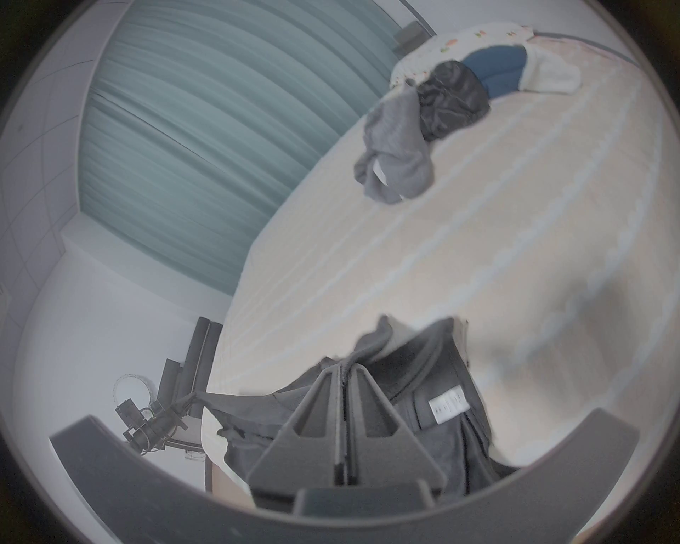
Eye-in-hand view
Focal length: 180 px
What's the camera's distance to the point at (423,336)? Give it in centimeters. 16 centimeters
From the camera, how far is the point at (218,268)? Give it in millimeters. 2080 millimeters
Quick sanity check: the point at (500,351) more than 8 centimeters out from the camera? yep
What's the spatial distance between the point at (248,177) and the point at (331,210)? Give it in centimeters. 129 centimeters
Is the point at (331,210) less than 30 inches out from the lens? yep
